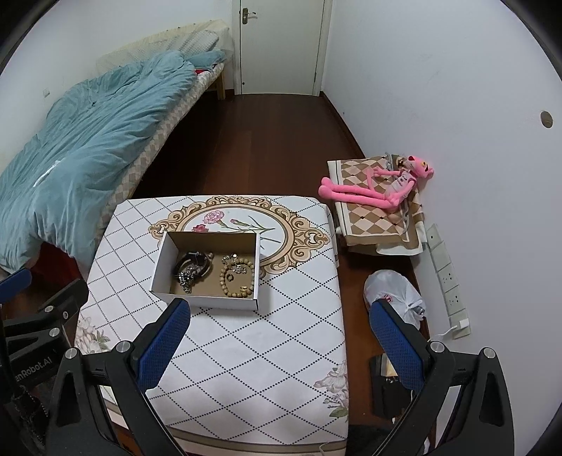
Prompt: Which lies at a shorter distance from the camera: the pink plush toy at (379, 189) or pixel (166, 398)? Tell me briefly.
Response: Going with pixel (166, 398).

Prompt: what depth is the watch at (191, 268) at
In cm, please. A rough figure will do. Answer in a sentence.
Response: It's 41 centimetres away.

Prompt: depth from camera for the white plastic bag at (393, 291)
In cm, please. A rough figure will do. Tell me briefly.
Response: 72 centimetres or so.

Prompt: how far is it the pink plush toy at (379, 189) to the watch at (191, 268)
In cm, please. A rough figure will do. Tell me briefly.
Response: About 85 centimetres apart.

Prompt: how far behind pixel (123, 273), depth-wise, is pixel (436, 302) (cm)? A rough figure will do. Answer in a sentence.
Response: The gap is 28 centimetres.

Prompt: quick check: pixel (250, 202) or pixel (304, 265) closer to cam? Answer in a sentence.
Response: Pixel (304, 265) is nearer.

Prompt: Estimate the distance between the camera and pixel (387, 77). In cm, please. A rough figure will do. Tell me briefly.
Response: Around 83 centimetres.

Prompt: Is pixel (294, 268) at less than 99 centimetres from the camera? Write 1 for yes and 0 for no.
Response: 1

